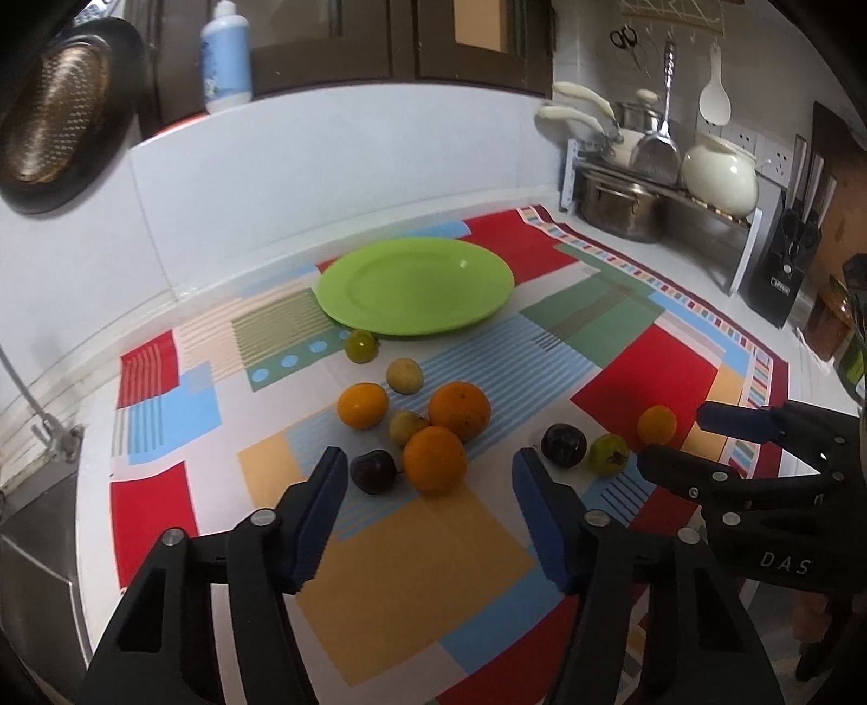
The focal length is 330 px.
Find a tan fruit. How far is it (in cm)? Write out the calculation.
Position in the image: (405, 424)
Edge pixels: (389, 438), (417, 414)
Size in pixels = sqrt((417 - 389)**2 + (438 - 414)**2) = 37 px
Actual size ~ 2.4 cm
Distance from the camera = focal length * actual size / size in pixels = 330 * 2.4 / 37 = 21.4 cm
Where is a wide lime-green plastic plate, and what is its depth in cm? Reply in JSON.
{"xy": [405, 284], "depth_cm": 37.4}
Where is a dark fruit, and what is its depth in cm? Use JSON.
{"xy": [564, 444], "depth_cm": 19.5}
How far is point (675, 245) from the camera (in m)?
0.541
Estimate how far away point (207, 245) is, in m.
0.312
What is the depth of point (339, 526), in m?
0.181
